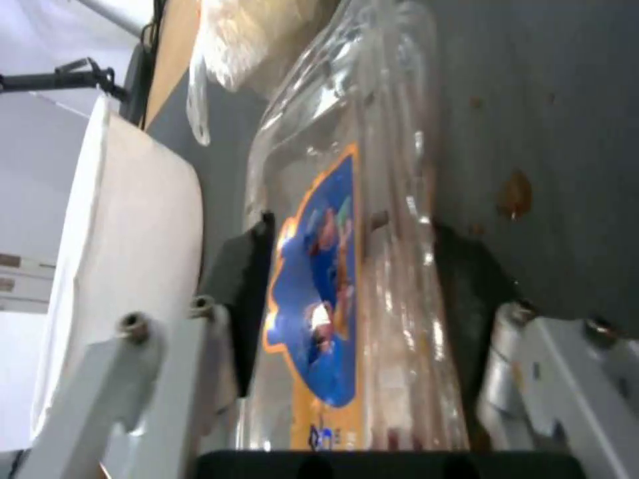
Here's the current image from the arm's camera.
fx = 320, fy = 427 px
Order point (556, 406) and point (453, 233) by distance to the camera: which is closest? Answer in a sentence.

Between point (556, 406) and point (453, 233), the lens is nearest to point (556, 406).

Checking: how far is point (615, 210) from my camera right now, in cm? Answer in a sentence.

From where the picture was taken, point (615, 210) is about 8.6 centimetres away.

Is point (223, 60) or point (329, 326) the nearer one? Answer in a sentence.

Of point (223, 60) and point (329, 326), the camera is closer to point (329, 326).

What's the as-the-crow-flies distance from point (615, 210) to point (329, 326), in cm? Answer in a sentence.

Measured in 3D, the distance from point (615, 210) to point (329, 326) is 8.5 centimetres.

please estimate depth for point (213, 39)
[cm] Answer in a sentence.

The camera sees point (213, 39) at a depth of 17.1 centimetres.

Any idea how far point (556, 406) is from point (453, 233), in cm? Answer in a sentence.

The segment joining point (556, 406) and point (453, 233) has a length of 5.4 centimetres.

